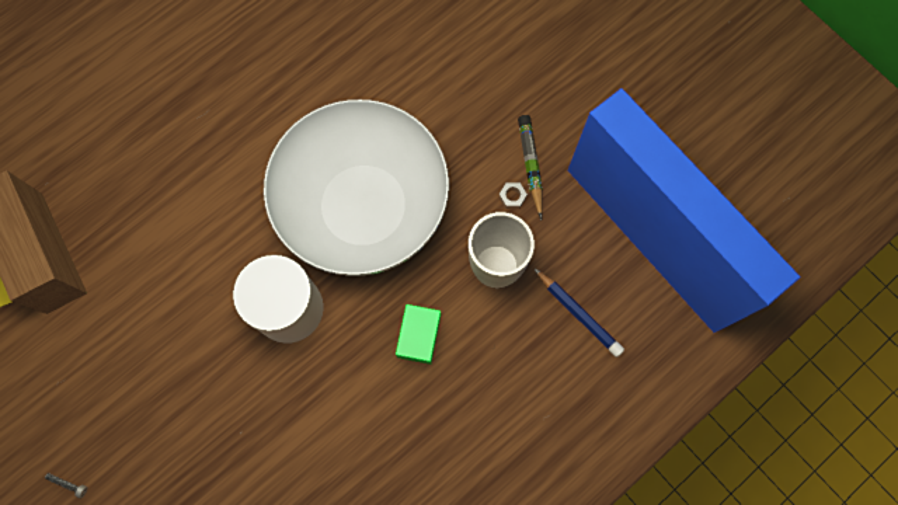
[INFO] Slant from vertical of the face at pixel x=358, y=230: 90°
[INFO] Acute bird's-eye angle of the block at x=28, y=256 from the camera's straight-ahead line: 28°
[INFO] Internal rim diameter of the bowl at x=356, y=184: 137 millimetres
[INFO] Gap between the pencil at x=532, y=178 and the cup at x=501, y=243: 34 millimetres
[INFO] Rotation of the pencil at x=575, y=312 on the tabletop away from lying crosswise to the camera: 46°
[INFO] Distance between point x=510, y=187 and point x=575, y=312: 114 millimetres
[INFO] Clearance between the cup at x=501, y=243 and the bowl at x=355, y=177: 27 millimetres
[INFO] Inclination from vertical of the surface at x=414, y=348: 90°
